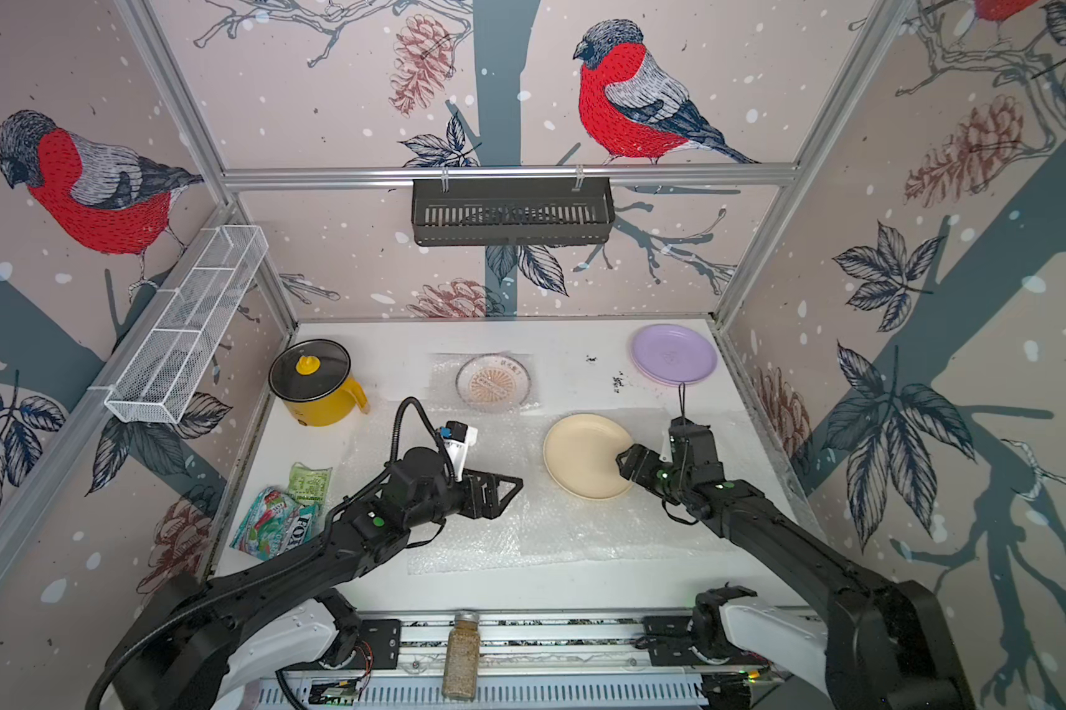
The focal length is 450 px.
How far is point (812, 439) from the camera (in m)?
0.924
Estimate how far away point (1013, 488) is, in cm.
55.9
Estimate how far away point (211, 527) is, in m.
0.924
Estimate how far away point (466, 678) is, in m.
0.677
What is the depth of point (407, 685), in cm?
71.6
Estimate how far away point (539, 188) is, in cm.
93.9
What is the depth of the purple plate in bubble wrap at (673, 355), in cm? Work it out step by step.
Actual span ≈ 20.8 cm
Endpoints: (630, 355), (716, 355)
Span in pixels = 716 - 630 = 86 px
Distance = focal length × actual span / span in pixels = 450 × 20.8 / 86 = 108.8 cm
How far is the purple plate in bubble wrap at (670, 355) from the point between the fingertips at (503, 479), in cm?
60.5
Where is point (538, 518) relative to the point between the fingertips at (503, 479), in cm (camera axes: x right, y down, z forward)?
7.3, 10.0, 9.2
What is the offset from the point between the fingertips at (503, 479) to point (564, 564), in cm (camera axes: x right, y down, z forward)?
11.4, 16.9, 4.9
